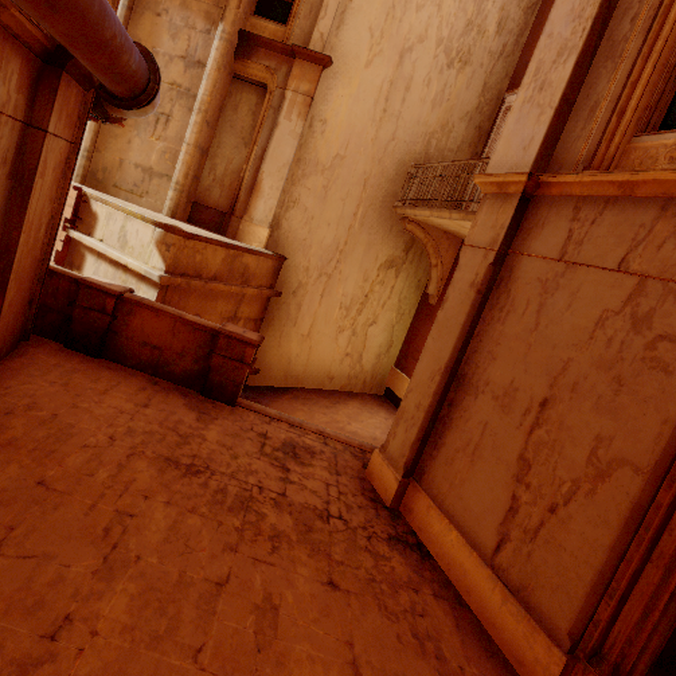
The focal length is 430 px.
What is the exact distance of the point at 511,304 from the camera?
17.4 ft

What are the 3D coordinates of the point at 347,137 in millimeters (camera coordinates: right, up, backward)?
(212, 5016, -10414)

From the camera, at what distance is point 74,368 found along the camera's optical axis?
20.4 ft

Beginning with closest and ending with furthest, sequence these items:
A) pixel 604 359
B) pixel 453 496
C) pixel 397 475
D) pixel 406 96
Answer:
pixel 604 359
pixel 453 496
pixel 397 475
pixel 406 96

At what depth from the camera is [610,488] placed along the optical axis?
3.95m

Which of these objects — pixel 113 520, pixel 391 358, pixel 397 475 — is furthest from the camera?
pixel 391 358

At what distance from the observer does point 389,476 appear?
6208mm

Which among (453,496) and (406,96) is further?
(406,96)

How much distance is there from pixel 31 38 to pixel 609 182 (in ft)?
19.8

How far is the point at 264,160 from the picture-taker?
32.9ft

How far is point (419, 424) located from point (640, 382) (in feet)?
8.65

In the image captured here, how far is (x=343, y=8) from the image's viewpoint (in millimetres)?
9500

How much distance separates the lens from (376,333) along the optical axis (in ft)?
40.3

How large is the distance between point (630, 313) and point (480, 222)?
229 cm

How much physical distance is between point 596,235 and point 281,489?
4521 millimetres

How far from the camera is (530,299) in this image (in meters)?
5.07

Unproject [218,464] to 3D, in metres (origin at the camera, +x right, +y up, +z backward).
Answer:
(-1.52, -1.56, -5.42)

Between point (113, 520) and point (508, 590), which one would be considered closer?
point (113, 520)

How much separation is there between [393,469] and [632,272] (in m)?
3.71

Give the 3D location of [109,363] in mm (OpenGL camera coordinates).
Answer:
(-3776, -408, -6847)

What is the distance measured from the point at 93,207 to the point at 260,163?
3954mm

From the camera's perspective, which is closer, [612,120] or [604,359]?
[604,359]

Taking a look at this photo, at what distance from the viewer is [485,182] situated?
572cm
